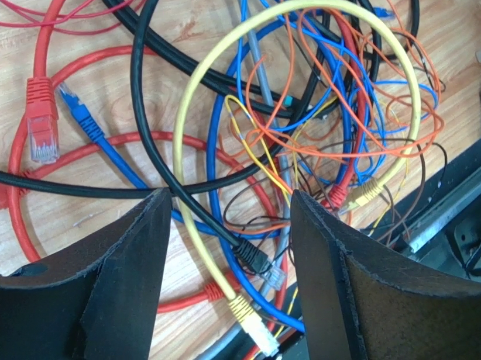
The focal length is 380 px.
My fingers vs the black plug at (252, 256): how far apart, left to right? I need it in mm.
13 millimeters to the right

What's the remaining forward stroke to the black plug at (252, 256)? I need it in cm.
about 2.1 centimeters

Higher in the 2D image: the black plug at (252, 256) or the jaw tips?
the jaw tips

